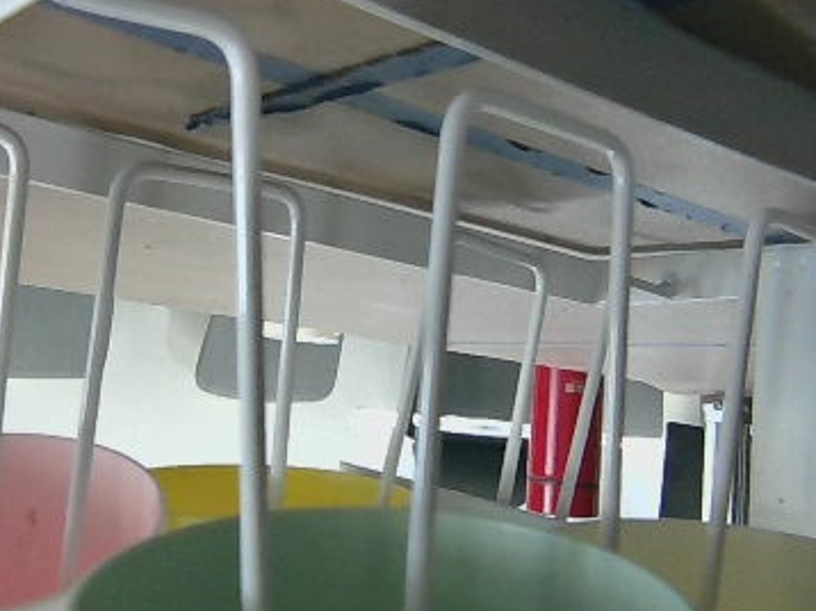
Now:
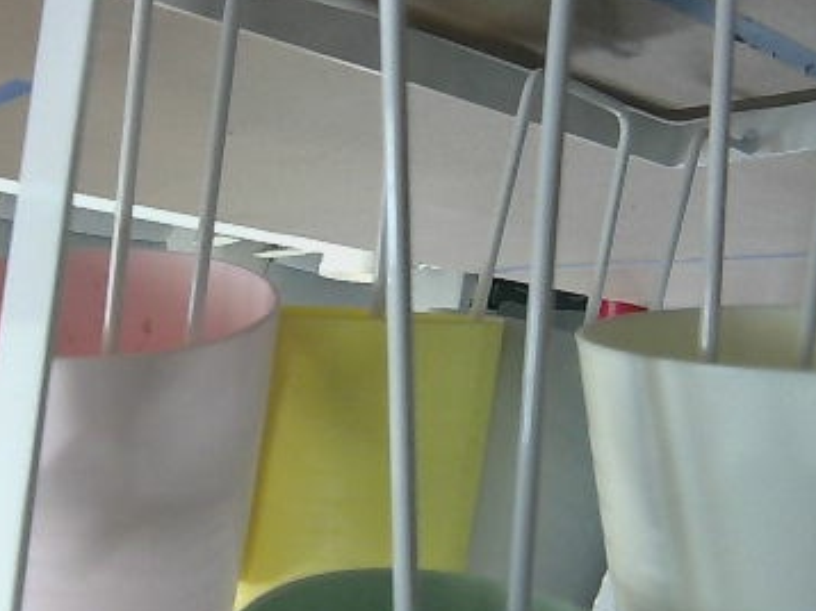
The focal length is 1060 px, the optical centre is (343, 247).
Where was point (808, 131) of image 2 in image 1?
[727, 278]
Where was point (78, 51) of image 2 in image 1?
out of view
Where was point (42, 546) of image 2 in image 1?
out of view
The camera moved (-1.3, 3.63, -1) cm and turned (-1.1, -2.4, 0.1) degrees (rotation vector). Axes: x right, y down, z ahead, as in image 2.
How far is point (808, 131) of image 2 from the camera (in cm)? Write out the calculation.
Same point in image 1: (727, 278)
Lens distortion: small
Without the rotation = (727, 278) rotated by (1.1, 2.4, -0.1) degrees = (778, 257)
Shift in y = 257 - 131 = 126 px
Pixels from centre = 257 - 247 = 10 px
Depth = (focal length · move down - pixels from centre · move ahead) / shift = (1060 · 3.63 - 10 · (-1)) / 126 = (3847.8 - (-10)) / 126 = 3857.8 / 126 = 30.6 cm
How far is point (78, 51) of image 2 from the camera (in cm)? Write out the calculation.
Same point in image 1: out of view, so can't triangulate
Estimated depth ≈ 14.8 cm
